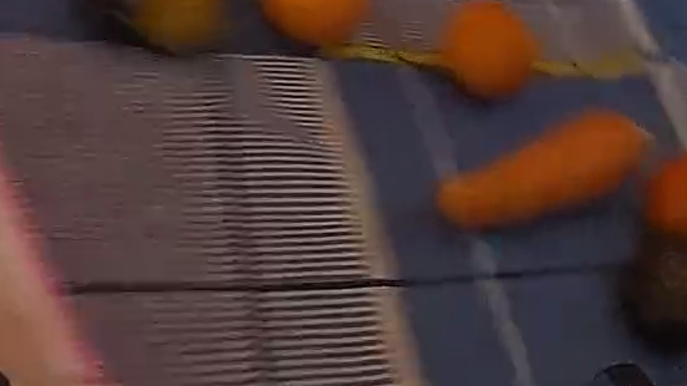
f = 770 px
Tell me if the carrot would slide into a 0.04 metres opening without touching the sides. Reply YES or NO. YES.
What's the distance from my viewpoint to the blue plaid cloth? 0.209 metres or so.
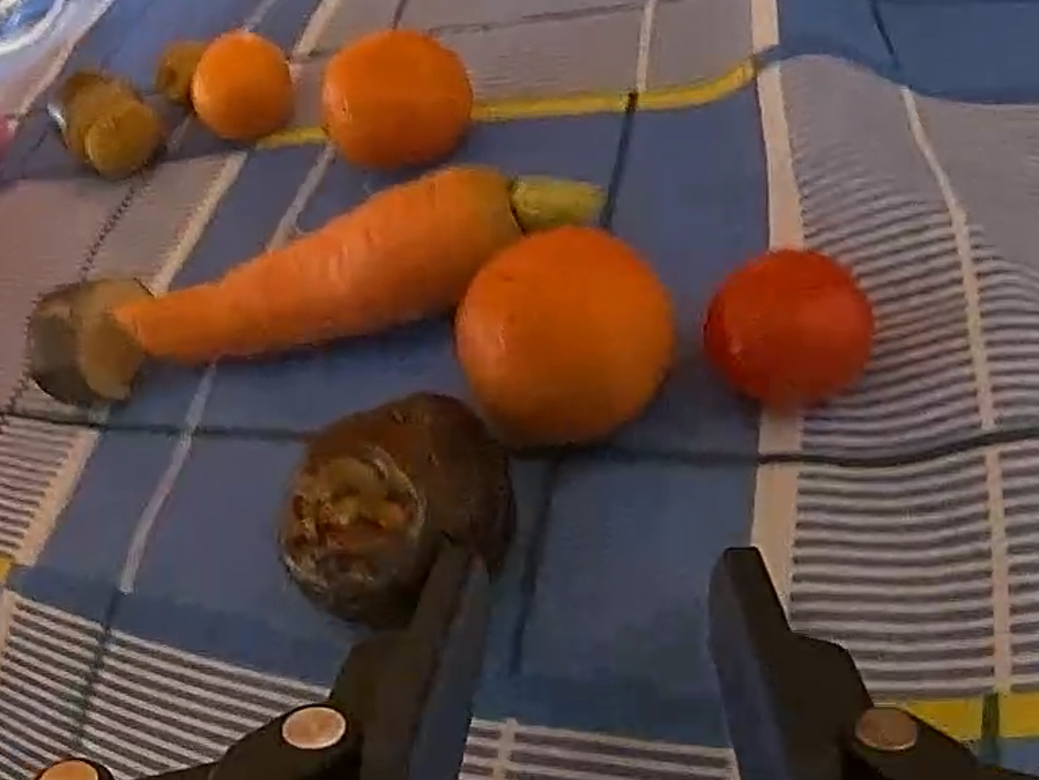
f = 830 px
Tell me if the red tomato would slide into a 0.062 metres opening without touching the sides. Reply YES or NO. YES.
What's the distance from my viewpoint to the red tomato? 0.139 metres or so.
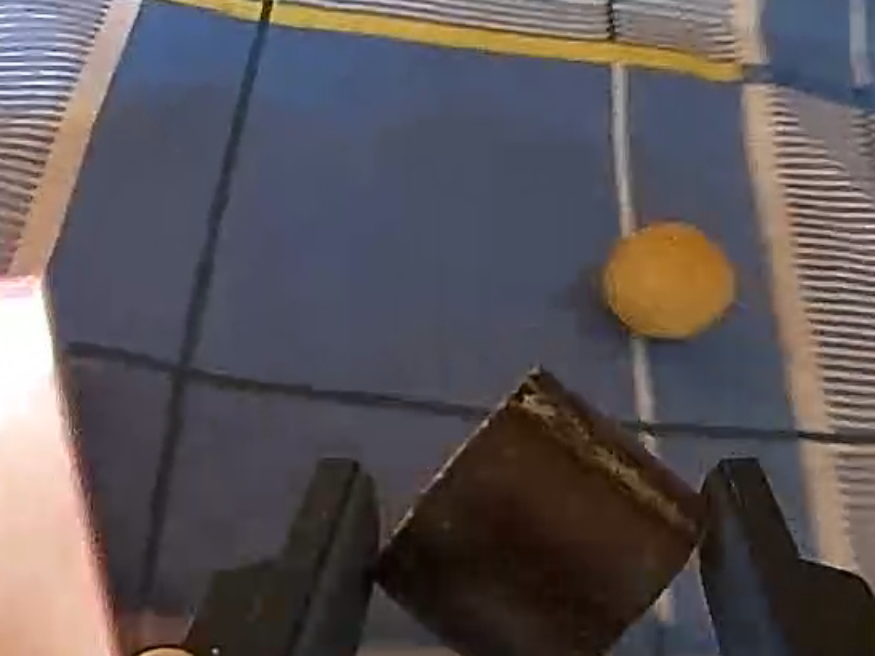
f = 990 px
Tell me if the small yellow fruit at (x=671, y=284) would slide into a 0.04 metres opening without touching the sides. Reply YES or NO. YES.
What's the distance from my viewpoint to the small yellow fruit at (x=671, y=284)? 0.207 metres or so.
